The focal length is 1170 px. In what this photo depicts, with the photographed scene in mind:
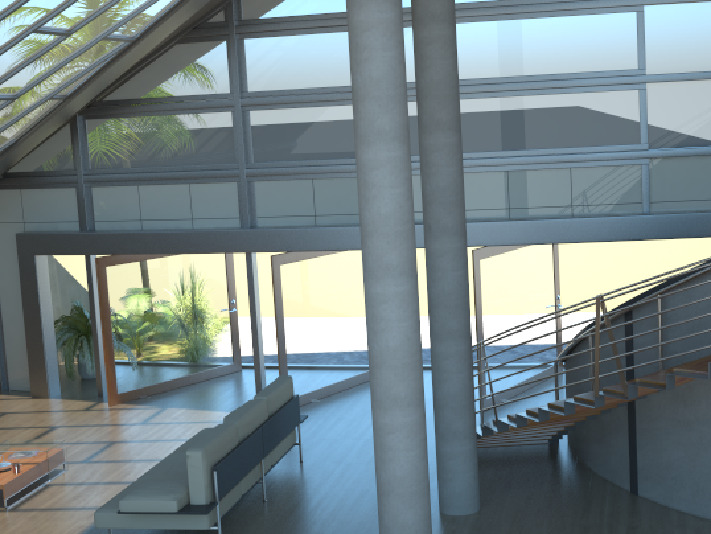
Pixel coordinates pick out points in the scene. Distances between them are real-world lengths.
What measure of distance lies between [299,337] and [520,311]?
2811mm

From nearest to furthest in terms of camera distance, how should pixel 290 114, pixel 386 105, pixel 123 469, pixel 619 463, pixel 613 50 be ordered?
pixel 386 105, pixel 619 463, pixel 123 469, pixel 613 50, pixel 290 114

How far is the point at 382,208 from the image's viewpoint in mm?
7957

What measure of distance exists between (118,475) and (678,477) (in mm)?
5861

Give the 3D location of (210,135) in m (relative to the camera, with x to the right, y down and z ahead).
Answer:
(-1.84, -1.68, 15.06)

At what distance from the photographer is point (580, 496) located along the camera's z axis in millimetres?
10858

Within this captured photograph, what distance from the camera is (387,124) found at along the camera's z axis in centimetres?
788

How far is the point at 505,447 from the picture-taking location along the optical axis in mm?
12560

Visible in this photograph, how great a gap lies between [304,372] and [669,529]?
6.15 meters

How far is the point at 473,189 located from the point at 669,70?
8.84 ft

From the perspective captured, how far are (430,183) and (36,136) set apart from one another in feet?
23.1

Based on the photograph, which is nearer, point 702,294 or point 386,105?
point 386,105

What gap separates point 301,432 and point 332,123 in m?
3.80

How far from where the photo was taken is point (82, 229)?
15925 millimetres

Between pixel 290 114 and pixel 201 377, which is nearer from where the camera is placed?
pixel 290 114

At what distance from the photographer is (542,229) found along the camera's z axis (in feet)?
45.2

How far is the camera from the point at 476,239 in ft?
45.8

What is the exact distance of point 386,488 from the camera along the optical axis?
27.1 feet

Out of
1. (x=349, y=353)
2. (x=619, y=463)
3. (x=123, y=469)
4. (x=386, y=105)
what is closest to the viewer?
(x=386, y=105)

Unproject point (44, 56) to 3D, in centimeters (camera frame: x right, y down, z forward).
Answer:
(-330, -224, 1267)

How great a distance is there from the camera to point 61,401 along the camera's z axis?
52.9 feet

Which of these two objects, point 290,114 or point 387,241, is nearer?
point 387,241

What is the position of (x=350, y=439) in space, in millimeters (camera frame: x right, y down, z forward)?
(-48, 1949, 13288)
